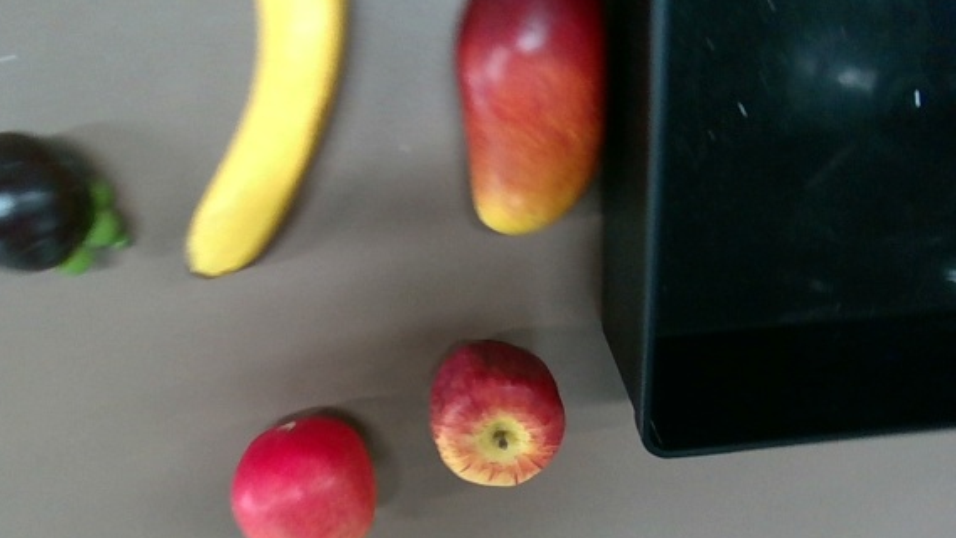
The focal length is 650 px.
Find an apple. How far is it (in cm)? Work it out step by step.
Location: (496, 411)
Opposite edges: (498, 342), (498, 485)
Span in the image = 485 - 342 = 143 px
Physical span ≈ 7.3 cm
Distance from the camera = focal length · physical span / span in the image = 650 · 7.3 / 143 = 33.2 cm
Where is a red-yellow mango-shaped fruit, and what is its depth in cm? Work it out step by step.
Location: (533, 81)
Opposite edges: (457, 84), (605, 84)
Span in the image = 605 - 457 = 148 px
Physical span ≈ 6.0 cm
Distance from the camera = focal length · physical span / span in the image = 650 · 6.0 / 148 = 26.4 cm
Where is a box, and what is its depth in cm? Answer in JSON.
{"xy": [721, 182], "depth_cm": 32.8}
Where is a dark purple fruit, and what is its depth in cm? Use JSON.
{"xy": [15, 204], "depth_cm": 27.7}
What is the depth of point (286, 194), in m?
0.30
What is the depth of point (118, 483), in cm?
40.0
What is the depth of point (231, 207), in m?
0.30
